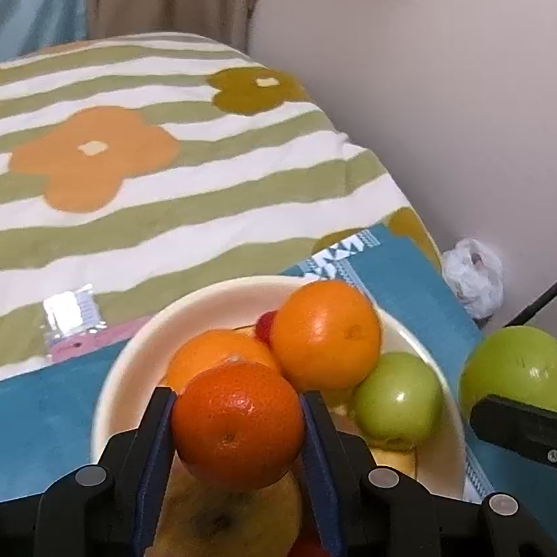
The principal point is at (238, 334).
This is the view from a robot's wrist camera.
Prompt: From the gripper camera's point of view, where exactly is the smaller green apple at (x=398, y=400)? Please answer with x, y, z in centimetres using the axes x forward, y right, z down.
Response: [19.3, 8.2, 5.3]

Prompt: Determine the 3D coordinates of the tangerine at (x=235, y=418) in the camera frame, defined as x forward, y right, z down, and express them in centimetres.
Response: [9.4, -0.1, 2.9]

